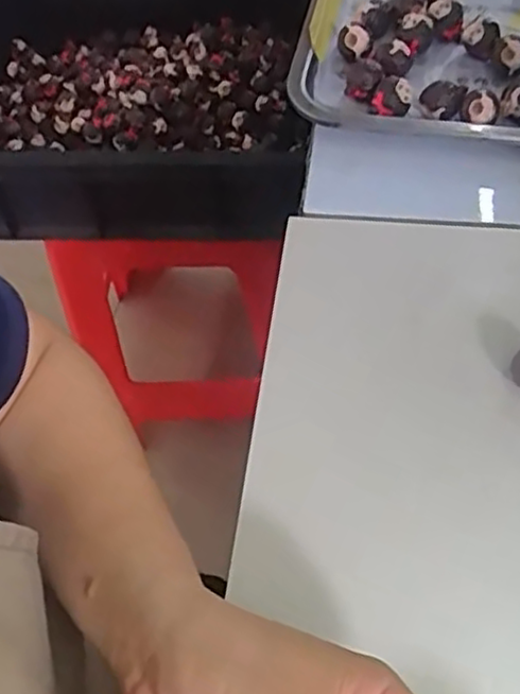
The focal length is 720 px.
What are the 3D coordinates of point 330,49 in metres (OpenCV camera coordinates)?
(0.050, -0.208, 0.509)

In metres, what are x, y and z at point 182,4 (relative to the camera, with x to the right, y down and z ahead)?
(-0.106, -0.469, 1.009)

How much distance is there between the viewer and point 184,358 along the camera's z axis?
1430 millimetres

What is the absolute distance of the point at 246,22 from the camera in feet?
3.27

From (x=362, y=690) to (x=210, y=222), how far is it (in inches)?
24.33

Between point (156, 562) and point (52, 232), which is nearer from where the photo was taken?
point (156, 562)

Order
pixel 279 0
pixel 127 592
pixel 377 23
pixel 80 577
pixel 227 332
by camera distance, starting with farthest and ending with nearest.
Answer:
1. pixel 227 332
2. pixel 279 0
3. pixel 377 23
4. pixel 80 577
5. pixel 127 592

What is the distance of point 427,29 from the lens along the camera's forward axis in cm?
50.3

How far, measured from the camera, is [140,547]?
274 millimetres

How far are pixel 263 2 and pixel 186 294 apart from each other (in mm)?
577

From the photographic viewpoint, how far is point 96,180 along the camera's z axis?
0.76 m

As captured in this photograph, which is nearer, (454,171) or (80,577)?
(80,577)

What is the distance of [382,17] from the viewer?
51.0 centimetres

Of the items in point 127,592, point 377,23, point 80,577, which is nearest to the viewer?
point 127,592

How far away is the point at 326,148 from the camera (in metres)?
0.46

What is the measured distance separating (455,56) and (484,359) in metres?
0.26

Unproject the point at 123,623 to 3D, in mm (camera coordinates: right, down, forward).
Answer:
(-48, 97, 257)

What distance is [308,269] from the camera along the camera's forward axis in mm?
410

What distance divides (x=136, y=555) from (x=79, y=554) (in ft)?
0.11

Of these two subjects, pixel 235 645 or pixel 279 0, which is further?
pixel 279 0

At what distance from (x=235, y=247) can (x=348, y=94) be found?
38.4 centimetres

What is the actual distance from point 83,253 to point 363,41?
1.730 ft

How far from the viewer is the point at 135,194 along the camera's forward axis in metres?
0.77
